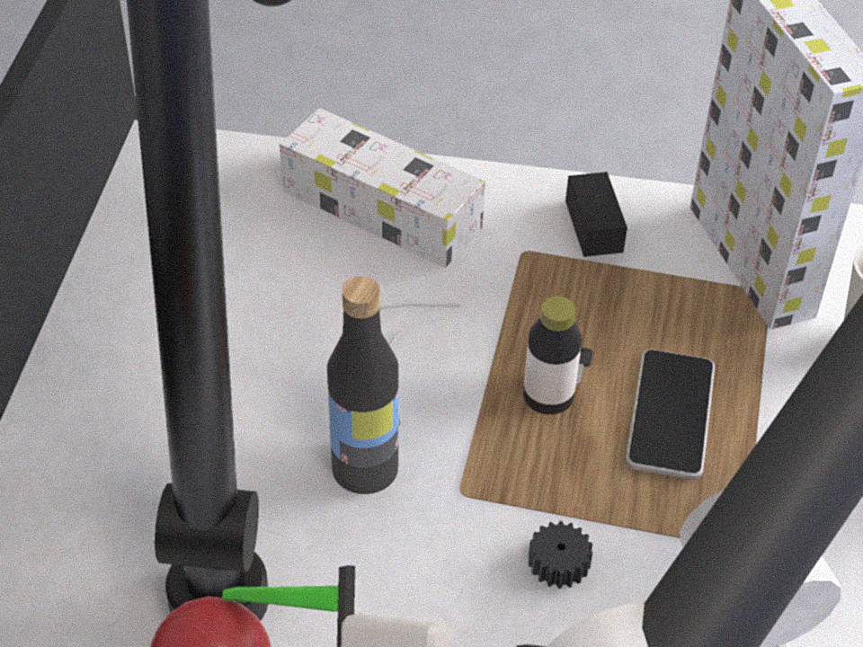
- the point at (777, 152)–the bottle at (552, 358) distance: 28 cm
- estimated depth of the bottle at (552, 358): 136 cm
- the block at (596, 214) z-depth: 155 cm
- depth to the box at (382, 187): 152 cm
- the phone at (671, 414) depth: 141 cm
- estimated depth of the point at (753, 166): 145 cm
